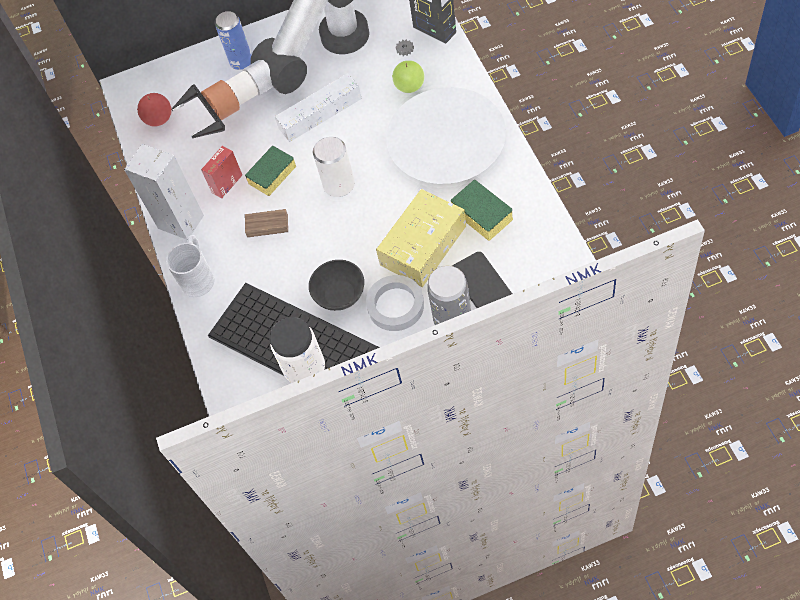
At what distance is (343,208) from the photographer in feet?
7.187

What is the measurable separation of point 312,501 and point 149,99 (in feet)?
3.246

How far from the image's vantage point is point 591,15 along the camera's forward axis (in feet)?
11.749

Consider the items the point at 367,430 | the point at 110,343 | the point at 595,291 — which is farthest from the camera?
the point at 110,343

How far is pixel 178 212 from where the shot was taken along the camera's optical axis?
6.975 ft

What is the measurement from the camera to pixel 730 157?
3.251 metres

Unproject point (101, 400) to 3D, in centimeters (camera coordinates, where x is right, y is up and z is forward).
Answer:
(-47.9, -16.1, 174.2)

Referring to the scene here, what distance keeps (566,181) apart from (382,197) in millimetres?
1220

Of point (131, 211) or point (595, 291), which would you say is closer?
point (595, 291)

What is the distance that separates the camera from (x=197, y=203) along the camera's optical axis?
218.1 cm

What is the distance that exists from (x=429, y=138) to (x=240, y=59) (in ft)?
1.533

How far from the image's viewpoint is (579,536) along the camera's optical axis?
260.1 centimetres

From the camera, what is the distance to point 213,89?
2224 millimetres

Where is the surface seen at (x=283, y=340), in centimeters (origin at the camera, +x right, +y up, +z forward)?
(-16.9, -5.9, 157.3)

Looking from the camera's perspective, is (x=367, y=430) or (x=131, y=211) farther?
(x=131, y=211)

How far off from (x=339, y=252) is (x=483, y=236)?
285 millimetres

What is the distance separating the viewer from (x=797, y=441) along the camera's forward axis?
2.808 metres
